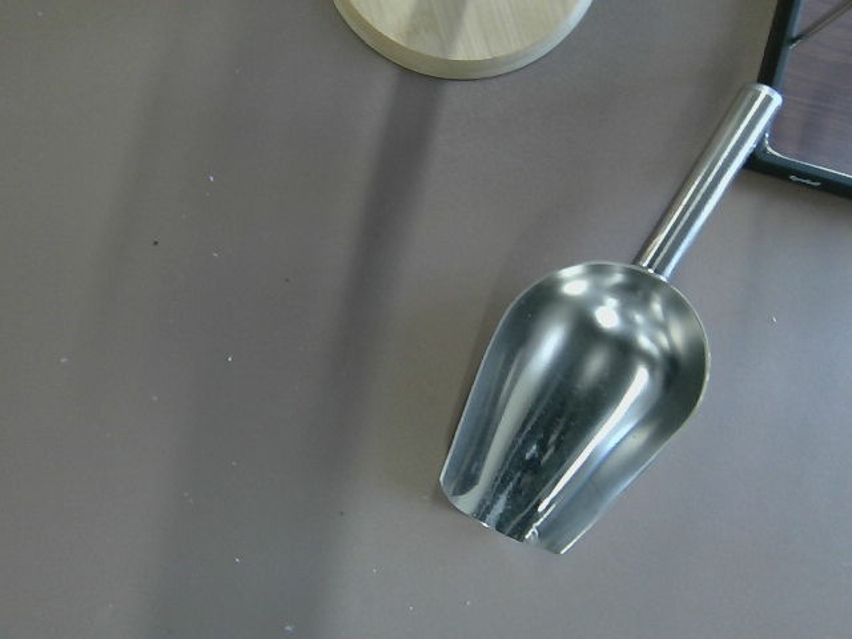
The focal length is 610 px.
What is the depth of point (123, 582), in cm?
31.3
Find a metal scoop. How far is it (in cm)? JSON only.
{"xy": [593, 373], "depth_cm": 29.7}
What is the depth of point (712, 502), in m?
0.323
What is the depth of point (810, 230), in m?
0.328
